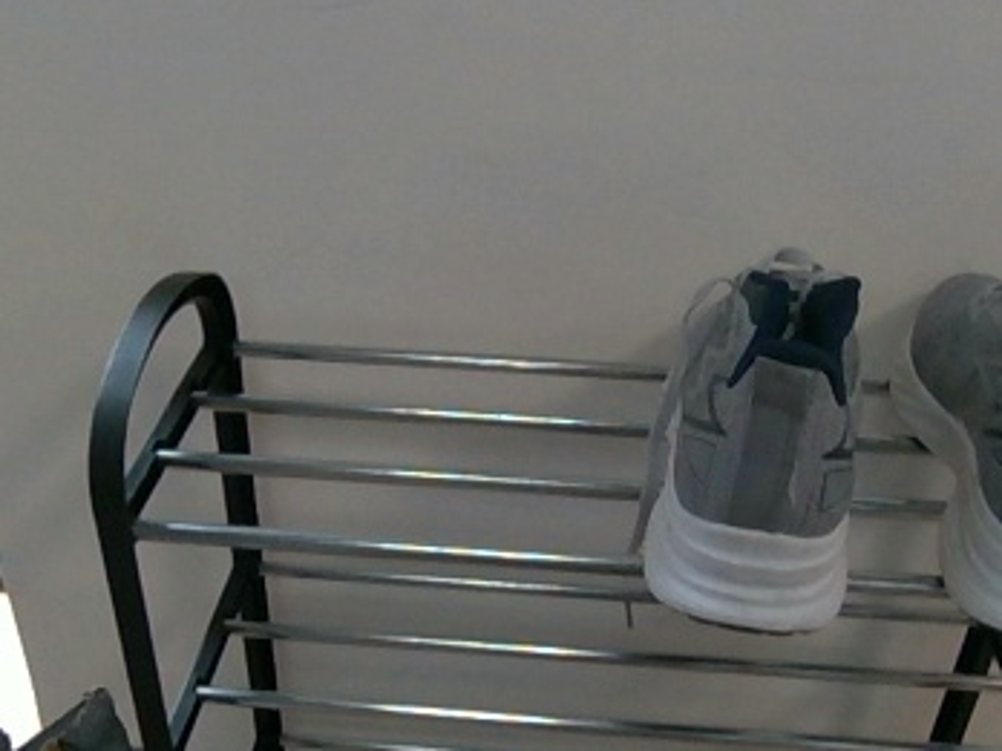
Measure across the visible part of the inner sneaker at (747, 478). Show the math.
Real size: about 14.6 cm
Opposite edges: (735, 629), (764, 271)
Size in pixels = sqrt((764 - 735)^2 + (629 - 271)^2) = 359 px
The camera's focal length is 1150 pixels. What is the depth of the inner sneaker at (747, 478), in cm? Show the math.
Depth = focal length * real size / size in pixels = 1150 * 14.6 / 359 = 46.8 cm
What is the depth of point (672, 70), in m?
0.564
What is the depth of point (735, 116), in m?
0.572
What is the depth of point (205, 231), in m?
0.630
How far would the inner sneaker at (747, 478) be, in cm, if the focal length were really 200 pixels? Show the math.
Depth = focal length * real size / size in pixels = 200 * 14.6 / 359 = 8.1 cm
